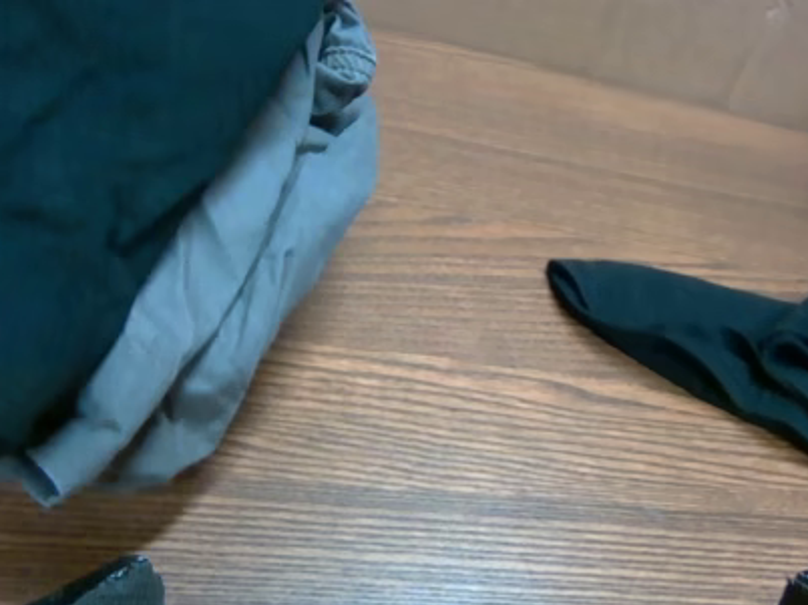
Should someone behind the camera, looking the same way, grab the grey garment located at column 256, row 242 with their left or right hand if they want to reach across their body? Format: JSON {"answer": "right"}
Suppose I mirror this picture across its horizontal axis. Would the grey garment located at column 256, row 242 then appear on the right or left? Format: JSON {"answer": "left"}
